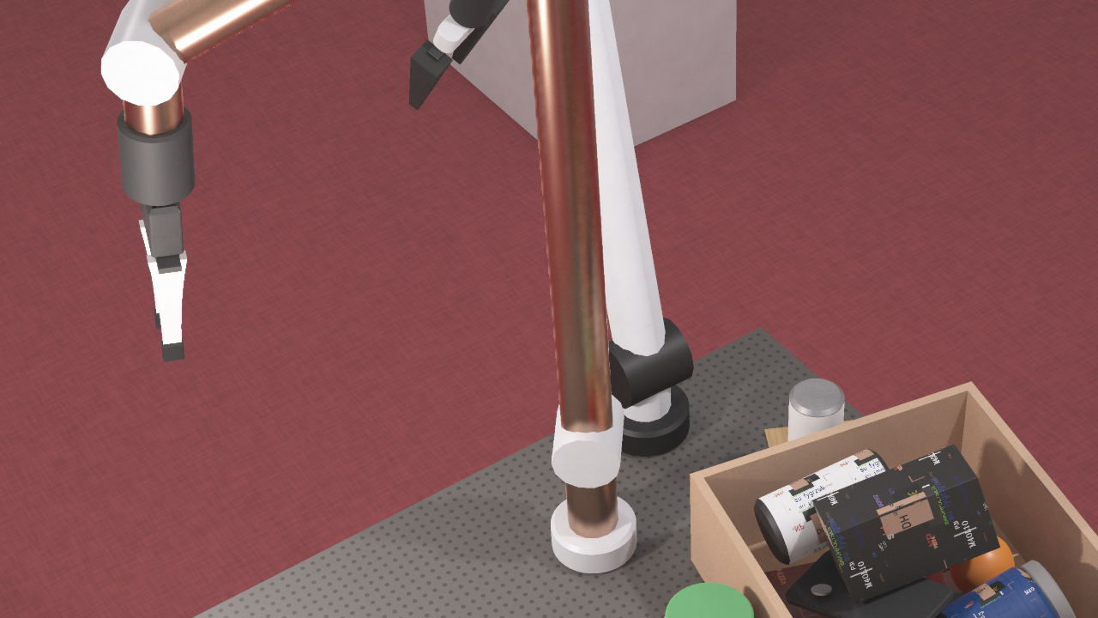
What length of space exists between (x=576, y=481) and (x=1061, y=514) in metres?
0.446

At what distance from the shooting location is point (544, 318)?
361.8 cm

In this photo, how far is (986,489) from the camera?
80.96 inches

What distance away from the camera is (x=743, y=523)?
6.654 ft

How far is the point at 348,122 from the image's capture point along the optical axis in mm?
4077

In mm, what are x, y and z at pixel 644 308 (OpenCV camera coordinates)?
(94, 0, 2070)

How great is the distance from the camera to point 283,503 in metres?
3.321

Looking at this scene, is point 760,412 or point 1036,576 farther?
point 760,412

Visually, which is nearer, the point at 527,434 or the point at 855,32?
the point at 527,434

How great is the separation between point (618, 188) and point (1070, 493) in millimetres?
1503

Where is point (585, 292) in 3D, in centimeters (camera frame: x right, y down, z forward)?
(3.2, -1.5, 182.5)

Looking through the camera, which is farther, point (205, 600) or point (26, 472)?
point (26, 472)

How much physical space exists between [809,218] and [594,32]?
1910 mm

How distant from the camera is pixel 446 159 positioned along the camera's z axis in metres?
3.972

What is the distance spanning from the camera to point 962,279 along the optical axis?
3634 millimetres

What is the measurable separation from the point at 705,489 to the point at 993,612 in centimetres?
28.6

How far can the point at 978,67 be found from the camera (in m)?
4.100

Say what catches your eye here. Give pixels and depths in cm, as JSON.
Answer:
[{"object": "box", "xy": [907, 524], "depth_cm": 184.7}, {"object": "coin", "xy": [821, 590], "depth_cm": 190.8}]
